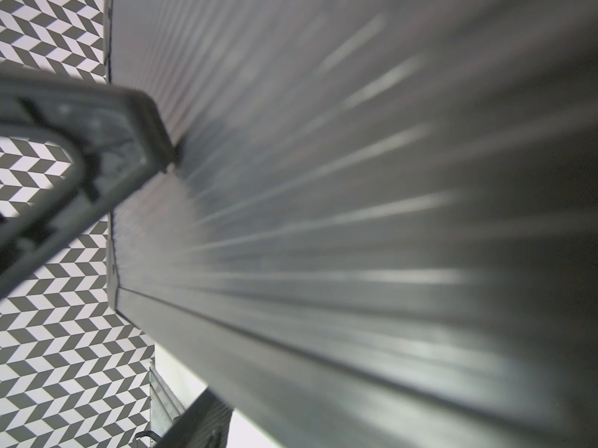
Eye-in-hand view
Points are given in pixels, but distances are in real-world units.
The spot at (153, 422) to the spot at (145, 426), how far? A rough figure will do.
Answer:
48 millimeters
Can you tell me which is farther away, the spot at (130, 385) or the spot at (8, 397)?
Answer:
The spot at (130, 385)
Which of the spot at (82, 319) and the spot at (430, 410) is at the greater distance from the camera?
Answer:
The spot at (82, 319)
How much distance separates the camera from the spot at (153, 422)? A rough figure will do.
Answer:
540 millimeters
